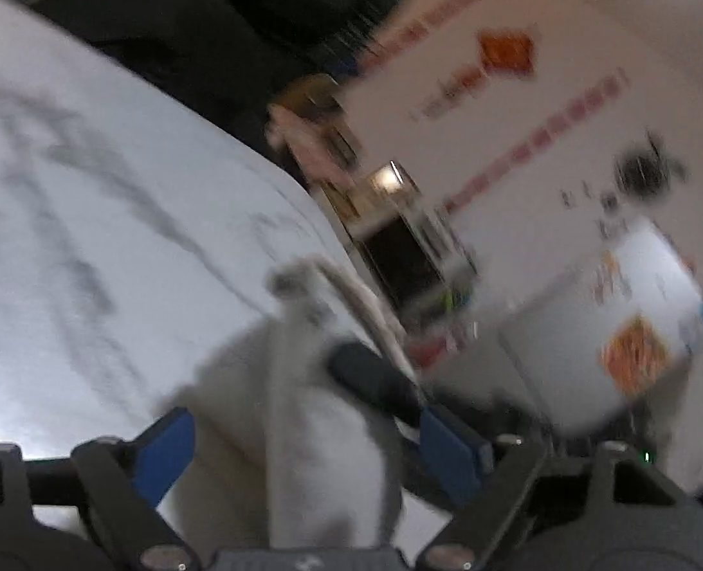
A string stretched from the surface at (456,121) to the surface at (310,358) would measure 2.91 m.
The surface at (456,121) lies at roughly 2.82 m from the camera.
The surface at (344,154) appears at a camera distance of 3.14 m.
As far as I can tell, the surface at (651,204) is 2.15 m from the camera.
The surface at (310,358) lies at roughly 0.19 m from the camera.
The z-distance from the camera to the surface at (398,56) is 3.18 m.
The distance from the camera to the surface at (478,200) is 2.62 m.
The photo places the surface at (87,390) at a depth of 0.18 m.
